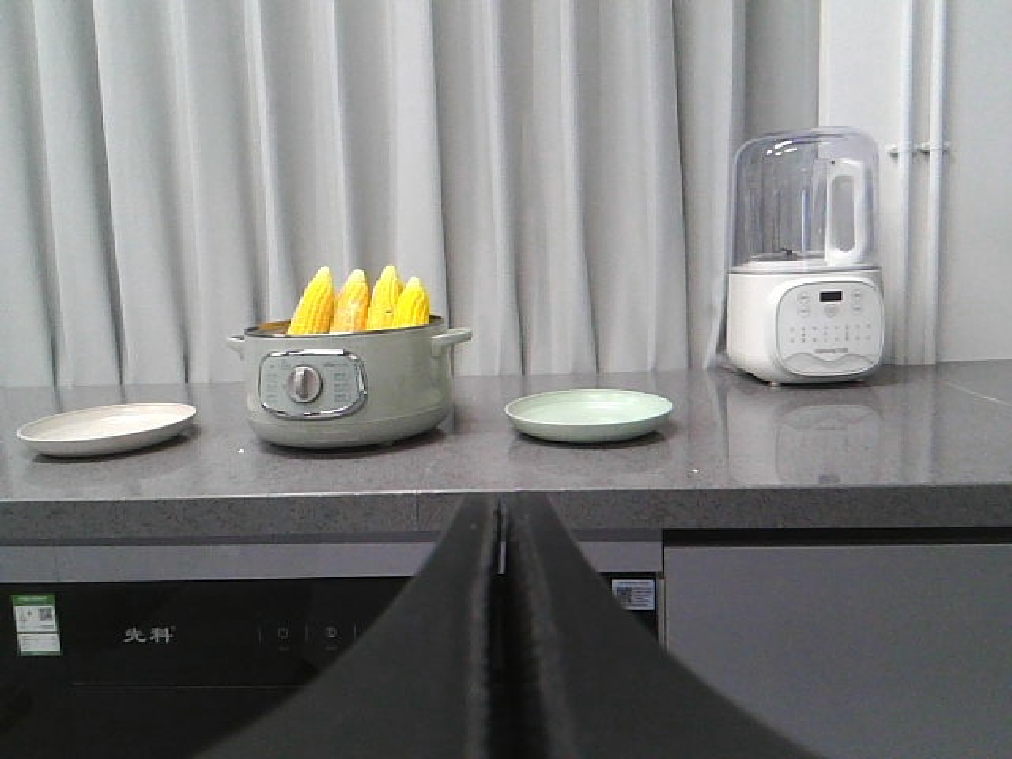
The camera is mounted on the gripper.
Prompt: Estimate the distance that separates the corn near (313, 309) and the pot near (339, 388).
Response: The distance is about 196 mm.

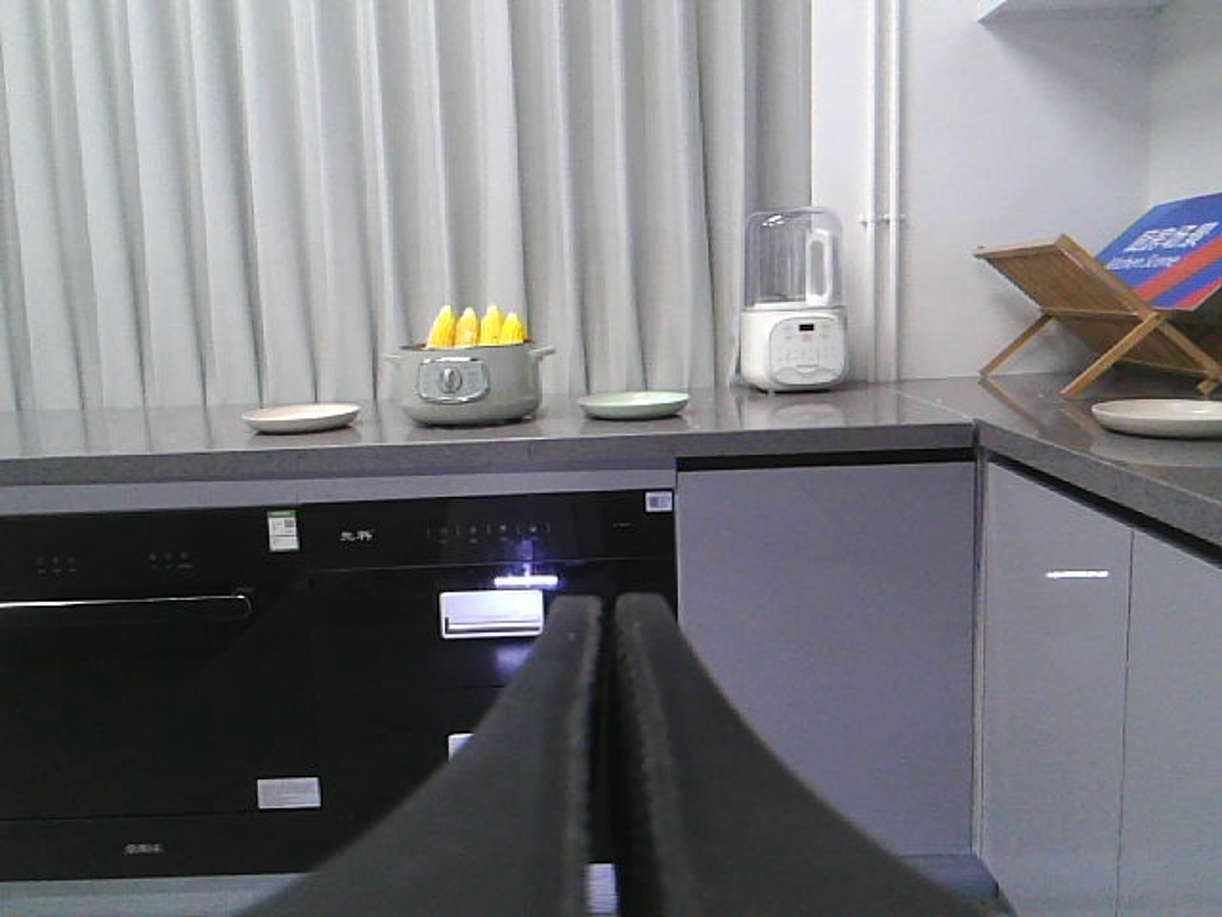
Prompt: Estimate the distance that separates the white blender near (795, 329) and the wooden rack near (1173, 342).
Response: The distance is about 601 mm.

